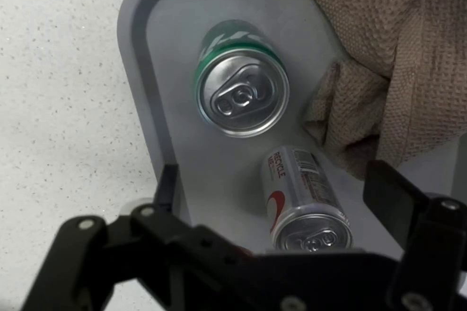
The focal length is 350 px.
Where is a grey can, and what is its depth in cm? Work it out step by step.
Pixel: (241, 73)
Endpoints: (195, 78), (287, 78)
Span in the image = 287 - 195 = 92 px
Actual span ~ 5.2 cm
Distance from the camera = focal length * actual span / span in the image = 350 * 5.2 / 92 = 19.8 cm
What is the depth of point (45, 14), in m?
0.28
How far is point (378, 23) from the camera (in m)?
0.24
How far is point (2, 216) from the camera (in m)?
0.38
